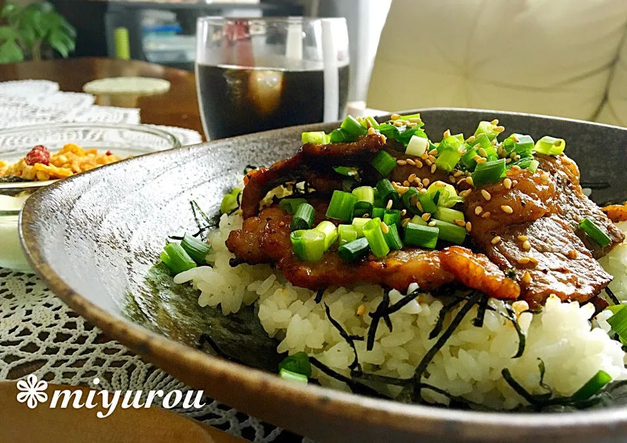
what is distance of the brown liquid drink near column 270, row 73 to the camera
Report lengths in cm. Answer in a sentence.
Its depth is about 39.6 centimetres.
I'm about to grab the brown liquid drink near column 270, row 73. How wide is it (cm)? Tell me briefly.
7.5 centimetres wide.
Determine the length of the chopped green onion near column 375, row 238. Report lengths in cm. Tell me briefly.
around 1.2 centimetres
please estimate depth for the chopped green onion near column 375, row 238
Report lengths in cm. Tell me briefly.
Approximately 25.8 centimetres.
